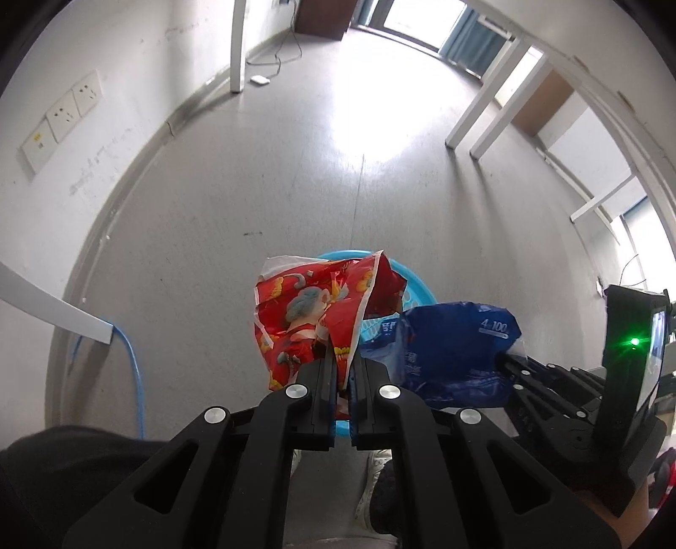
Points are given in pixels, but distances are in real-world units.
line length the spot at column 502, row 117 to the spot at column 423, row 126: 40.9 centimetres
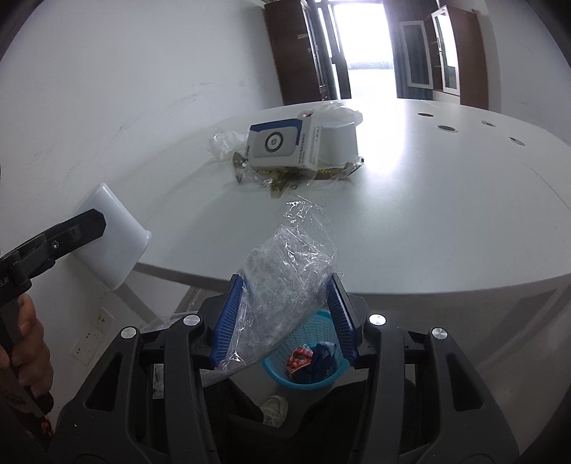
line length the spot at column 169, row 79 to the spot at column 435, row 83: 321.6 centimetres
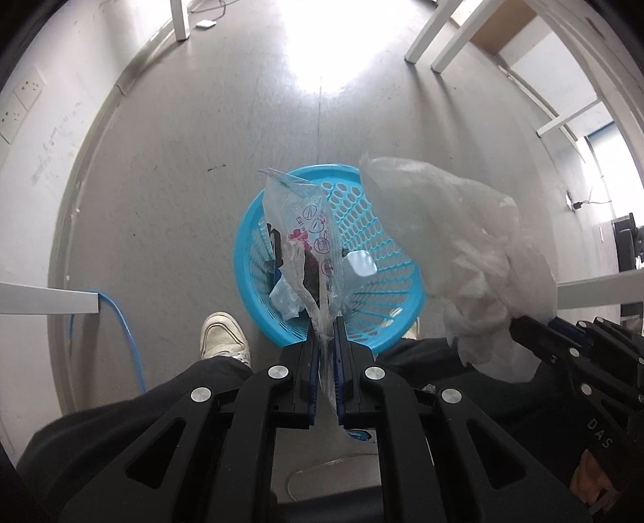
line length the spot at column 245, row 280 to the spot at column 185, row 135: 55.8 centimetres
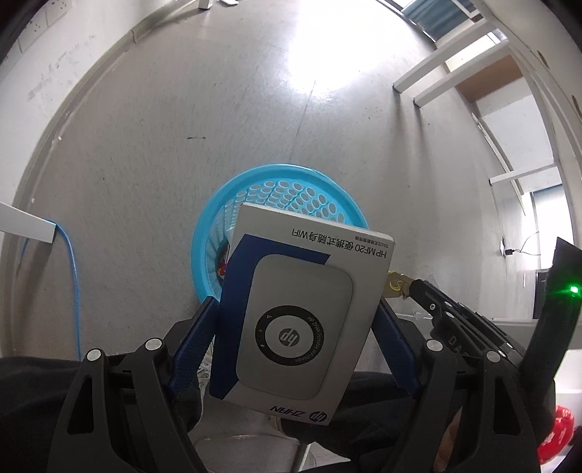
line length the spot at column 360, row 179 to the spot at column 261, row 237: 67.8 centimetres
